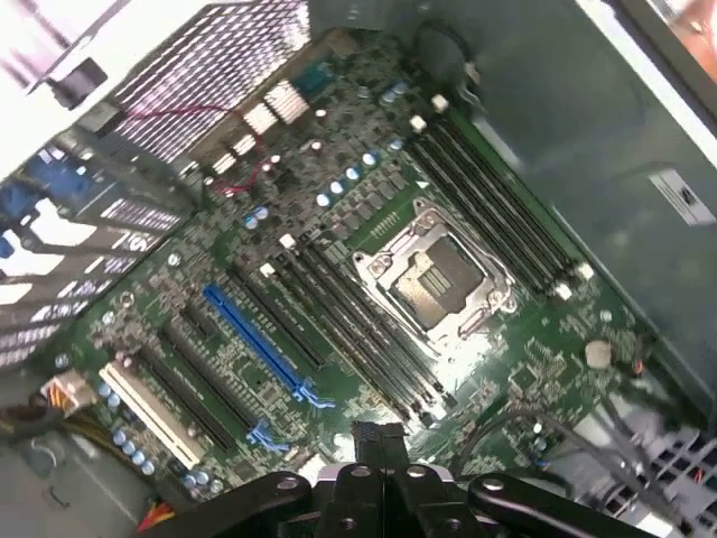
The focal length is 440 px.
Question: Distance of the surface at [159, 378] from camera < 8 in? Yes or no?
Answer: No.

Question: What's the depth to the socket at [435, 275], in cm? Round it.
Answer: Approximately 30 cm.

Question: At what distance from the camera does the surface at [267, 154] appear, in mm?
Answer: Approximately 297 mm.

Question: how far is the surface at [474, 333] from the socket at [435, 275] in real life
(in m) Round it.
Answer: Approximately 0.05 m.

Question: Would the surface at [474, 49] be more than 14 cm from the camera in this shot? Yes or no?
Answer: Yes.

